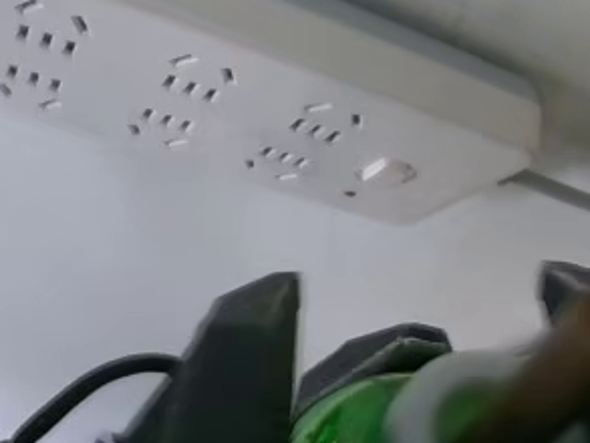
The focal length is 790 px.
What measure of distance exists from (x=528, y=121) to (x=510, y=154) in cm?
1.2

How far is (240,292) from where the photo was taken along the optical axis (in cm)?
9.0

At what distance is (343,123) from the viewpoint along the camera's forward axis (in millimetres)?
241

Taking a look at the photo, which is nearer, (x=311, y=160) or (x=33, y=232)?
(x=311, y=160)

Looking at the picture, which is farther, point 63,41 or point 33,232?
point 33,232

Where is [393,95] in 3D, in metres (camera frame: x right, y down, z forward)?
(0.029, -0.037, 0.227)

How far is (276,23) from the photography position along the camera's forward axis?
0.21 m

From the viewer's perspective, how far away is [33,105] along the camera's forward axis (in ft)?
0.82

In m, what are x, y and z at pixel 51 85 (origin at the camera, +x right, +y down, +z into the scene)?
(-0.072, -0.040, 0.239)

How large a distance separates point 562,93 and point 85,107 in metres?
0.16

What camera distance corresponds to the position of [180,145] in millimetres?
264

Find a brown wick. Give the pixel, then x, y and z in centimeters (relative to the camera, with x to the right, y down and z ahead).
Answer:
(540, 387), at (2.1, 1.4, 6.5)

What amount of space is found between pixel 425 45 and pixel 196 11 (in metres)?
0.07

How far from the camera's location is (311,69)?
0.22 metres

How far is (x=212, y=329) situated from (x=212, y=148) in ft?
0.62

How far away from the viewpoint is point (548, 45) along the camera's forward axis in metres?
0.24

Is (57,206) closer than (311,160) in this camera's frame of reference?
No

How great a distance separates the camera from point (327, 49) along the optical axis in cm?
21.8
